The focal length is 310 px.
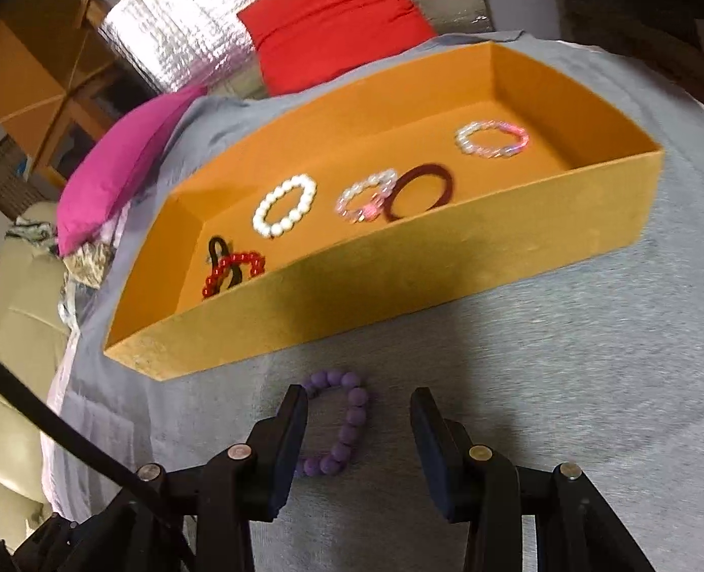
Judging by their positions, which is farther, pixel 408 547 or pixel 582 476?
pixel 408 547

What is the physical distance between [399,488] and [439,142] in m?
0.238

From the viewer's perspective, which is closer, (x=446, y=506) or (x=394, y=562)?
(x=446, y=506)

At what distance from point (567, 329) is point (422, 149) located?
17.5 centimetres

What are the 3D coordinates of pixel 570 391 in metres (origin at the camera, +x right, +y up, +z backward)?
(0.094, -0.043, -0.105)

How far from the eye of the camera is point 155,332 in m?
0.158

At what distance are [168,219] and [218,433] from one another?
236 millimetres

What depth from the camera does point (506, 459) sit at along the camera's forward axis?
0.067m

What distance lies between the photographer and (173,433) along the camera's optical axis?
19.4 cm

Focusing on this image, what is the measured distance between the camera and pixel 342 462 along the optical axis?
129mm

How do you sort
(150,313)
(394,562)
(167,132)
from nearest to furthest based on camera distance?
1. (394,562)
2. (150,313)
3. (167,132)

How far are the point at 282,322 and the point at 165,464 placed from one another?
163mm

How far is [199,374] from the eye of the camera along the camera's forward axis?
0.211m

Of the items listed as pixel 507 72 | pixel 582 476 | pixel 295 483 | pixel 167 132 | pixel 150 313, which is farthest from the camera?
pixel 167 132

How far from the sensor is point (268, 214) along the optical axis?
0.265 m

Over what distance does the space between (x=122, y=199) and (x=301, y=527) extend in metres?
0.534

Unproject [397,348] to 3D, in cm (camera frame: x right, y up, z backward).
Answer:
(2.3, -3.1, -15.3)

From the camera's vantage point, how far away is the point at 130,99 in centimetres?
71.3

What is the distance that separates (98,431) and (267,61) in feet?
2.603

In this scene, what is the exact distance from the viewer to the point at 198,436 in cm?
18.0

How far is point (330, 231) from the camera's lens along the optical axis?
212 mm

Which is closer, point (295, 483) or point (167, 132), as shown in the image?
point (295, 483)

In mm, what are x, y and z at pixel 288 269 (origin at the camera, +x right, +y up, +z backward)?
(-25, 7, -124)
